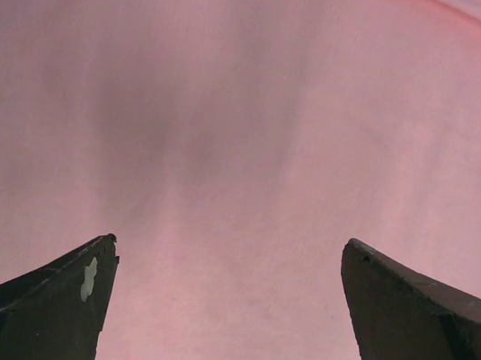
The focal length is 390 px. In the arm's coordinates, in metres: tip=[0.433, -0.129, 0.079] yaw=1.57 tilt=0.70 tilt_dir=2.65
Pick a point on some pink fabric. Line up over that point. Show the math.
Pink fabric: pixel (236, 122)
Going straight down, the gripper lands at: (183, 208)
Error right in the image ≈ 0.028 m
Error up in the image ≈ 0.044 m
Image right, in the arm's axes = (cos(yaw), sin(yaw)) = (cos(1.57), sin(1.57)) = (0.001, 1.000)
Image up, in the arm's axes = (-sin(yaw), cos(yaw)) = (-1.000, 0.001)
Move = error right · image right + error up · image up = 0.028 · (0.001, 1.000) + 0.044 · (-1.000, 0.001) = (-0.044, 0.028) m
Target = tip + move = (0.433, -0.129) + (-0.044, 0.028) = (0.389, -0.101) m
Length of the move = √((-0.044)² + 0.028²) = 0.052 m
Lined up before the move (within 0.02 m)? 0.052 ≥ 0.02, so no
